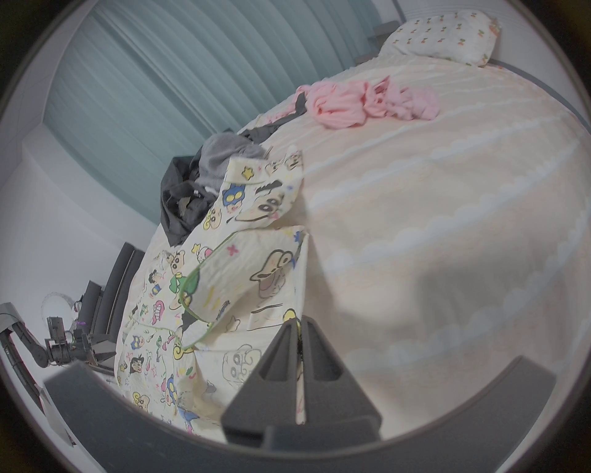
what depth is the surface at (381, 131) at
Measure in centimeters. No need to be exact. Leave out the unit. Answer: 19
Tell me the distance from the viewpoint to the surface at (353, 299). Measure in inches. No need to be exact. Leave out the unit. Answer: 4
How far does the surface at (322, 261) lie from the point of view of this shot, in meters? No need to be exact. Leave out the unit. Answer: 0.13
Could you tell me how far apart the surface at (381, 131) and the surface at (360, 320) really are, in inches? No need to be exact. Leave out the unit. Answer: 10
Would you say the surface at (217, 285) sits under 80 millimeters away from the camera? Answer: No
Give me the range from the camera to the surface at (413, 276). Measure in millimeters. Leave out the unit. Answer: 92
